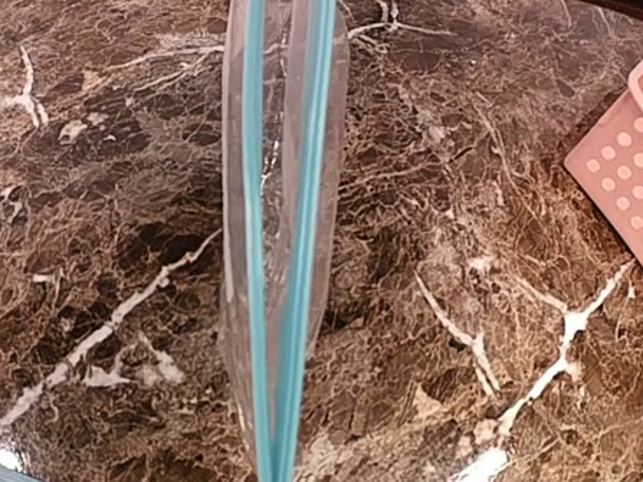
I'd like to know which is nearer the camera: pixel (635, 416) or pixel (97, 292). pixel (97, 292)
nearer the camera? pixel (590, 295) or pixel (51, 370) pixel (51, 370)
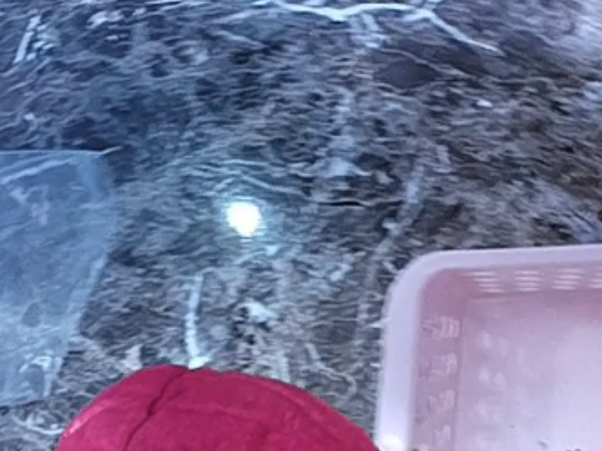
I'd like to know which is nearer the camera: pixel (559, 17) or pixel (247, 120). pixel (559, 17)
nearer the camera? pixel (218, 401) or pixel (367, 355) pixel (218, 401)
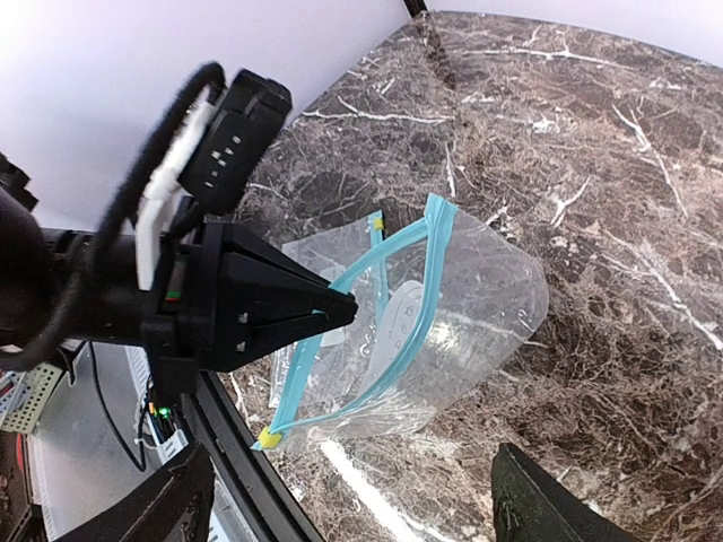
I'd like to know which is nearer the camera: pixel (641, 243) or pixel (199, 81). pixel (199, 81)
nearer the camera? pixel (64, 488) or pixel (232, 101) pixel (232, 101)
